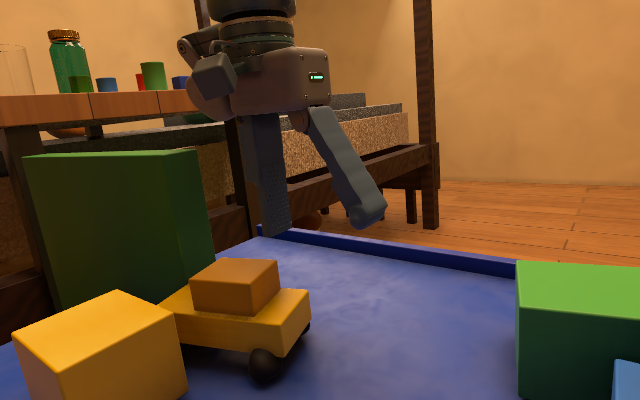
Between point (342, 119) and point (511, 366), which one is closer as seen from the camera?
point (511, 366)

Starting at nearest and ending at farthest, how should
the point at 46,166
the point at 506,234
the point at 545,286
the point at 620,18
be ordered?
the point at 545,286
the point at 46,166
the point at 506,234
the point at 620,18

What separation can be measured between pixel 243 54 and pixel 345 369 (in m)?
0.266

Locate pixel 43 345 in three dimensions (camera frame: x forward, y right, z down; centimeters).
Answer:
(26.7, -18.8, 9.9)

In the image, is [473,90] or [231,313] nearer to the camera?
[231,313]

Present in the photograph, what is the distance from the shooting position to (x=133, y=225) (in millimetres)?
442

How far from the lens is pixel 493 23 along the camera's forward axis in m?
2.912

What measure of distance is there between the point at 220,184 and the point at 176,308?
846mm

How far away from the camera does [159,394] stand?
29.1 cm

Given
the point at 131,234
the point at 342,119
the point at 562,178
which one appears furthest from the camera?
the point at 562,178

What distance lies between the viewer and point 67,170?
20.55 inches

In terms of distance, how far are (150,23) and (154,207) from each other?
2.854 m

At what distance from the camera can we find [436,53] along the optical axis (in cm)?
321.5

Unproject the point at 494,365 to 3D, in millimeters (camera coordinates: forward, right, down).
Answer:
(305, 135, 128)

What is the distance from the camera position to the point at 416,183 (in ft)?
7.274

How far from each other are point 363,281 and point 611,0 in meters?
3.013

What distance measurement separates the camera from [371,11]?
3469 mm

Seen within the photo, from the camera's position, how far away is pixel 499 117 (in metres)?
3.042

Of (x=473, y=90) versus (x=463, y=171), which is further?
(x=463, y=171)

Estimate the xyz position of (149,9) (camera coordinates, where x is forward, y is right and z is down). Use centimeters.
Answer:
(274.7, -119.3, -133.3)

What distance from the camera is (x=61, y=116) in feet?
2.314

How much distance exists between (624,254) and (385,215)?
1.264 metres

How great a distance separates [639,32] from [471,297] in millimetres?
2957
